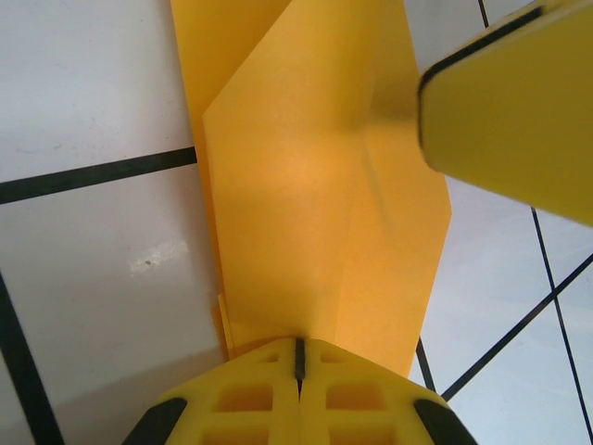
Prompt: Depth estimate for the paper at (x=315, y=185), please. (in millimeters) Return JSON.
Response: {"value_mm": 86}

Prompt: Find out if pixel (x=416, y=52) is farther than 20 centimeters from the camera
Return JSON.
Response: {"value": false}

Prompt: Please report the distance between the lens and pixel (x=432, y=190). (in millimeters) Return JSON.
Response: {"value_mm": 133}

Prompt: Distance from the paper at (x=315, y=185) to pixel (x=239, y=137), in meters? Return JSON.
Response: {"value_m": 0.020}

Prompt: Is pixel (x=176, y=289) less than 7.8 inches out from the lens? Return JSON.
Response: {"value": true}

